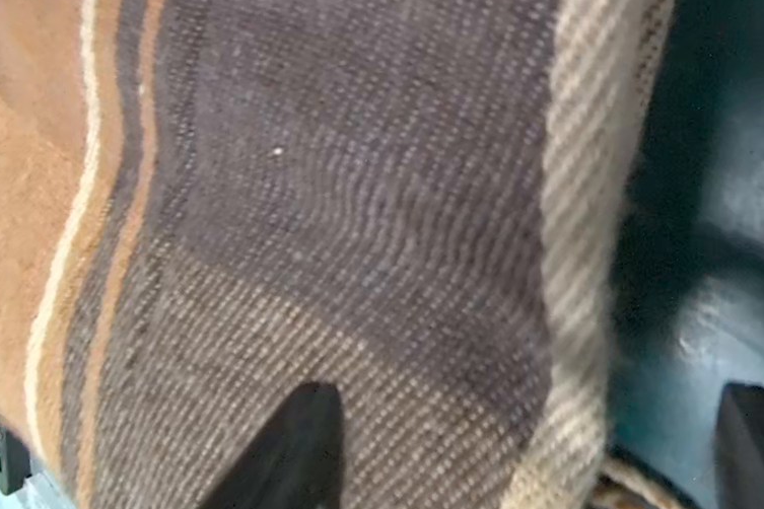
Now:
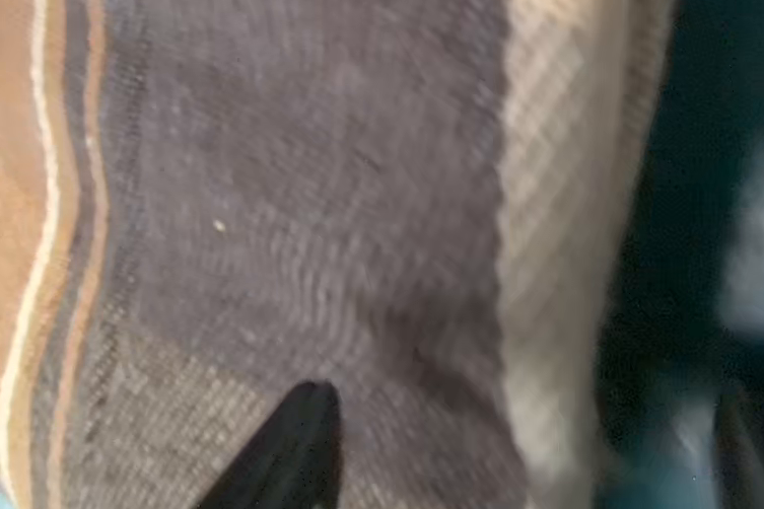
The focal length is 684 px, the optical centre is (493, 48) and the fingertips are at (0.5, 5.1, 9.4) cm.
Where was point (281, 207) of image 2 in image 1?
[340, 129]
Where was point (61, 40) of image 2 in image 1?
out of view
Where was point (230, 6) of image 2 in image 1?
out of view
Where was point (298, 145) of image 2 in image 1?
[359, 73]
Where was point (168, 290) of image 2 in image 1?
[217, 220]
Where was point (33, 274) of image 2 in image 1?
[70, 222]
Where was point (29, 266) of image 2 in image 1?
[65, 215]
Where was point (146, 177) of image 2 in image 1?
[201, 117]
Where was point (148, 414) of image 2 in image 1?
[192, 335]
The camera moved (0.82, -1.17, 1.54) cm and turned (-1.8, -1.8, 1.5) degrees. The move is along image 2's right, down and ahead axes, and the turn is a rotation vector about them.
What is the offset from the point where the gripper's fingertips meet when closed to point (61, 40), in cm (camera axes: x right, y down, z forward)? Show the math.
Same point in image 1: out of view, so can't triangulate
Estimated depth ≈ 14.2 cm
Right of the camera = (x - centre x) * depth / focal length = (61 - 493) * 14.2 / 684 = -9.0 cm
Down from the camera = (y - centre y) * depth / focal length = (40 - 48) * 14.2 / 684 = -0.2 cm
Offset = (right, down, depth) - fingertips = (-9.0, -0.2, 14.2) - (0.5, 5.1, 9.4) = (-9.5, -5.3, 4.8) cm
Would closing now pinch that exact spot? no
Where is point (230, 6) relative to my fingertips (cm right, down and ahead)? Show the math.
Same point in image 1: out of view, so can't triangulate
Estimated depth ≈ 10.4 cm
Right of the camera = (x - centre x) * depth / focal length = (230 - 493) * 10.4 / 684 = -4.0 cm
Down from the camera = (y - centre y) * depth / focal length = (6 - 48) * 10.4 / 684 = -0.6 cm
Offset = (right, down, depth) - fingertips = (-4.0, -0.6, 10.4) - (0.5, 5.1, 9.4) = (-4.5, -5.7, 1.0) cm
Would closing now pinch that exact spot? no
